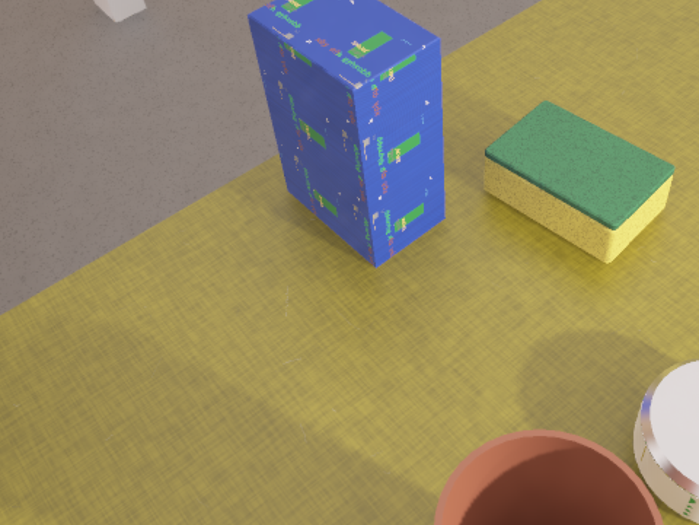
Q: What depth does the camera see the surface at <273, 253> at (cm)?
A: Approximately 57.1 cm.
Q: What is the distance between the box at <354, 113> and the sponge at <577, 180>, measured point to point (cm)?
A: My estimate is 16.7 cm.
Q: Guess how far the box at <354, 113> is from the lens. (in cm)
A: Approximately 44.9 cm.
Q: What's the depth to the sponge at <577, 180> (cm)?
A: Close to 53.1 cm.
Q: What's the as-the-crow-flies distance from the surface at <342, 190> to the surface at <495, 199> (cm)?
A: 12.1 cm or so.
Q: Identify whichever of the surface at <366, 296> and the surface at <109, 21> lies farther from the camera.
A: The surface at <109, 21> is the more distant one.
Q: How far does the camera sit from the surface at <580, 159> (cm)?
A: About 54.2 cm.
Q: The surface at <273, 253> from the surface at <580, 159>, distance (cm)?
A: That's roughly 21.3 cm.
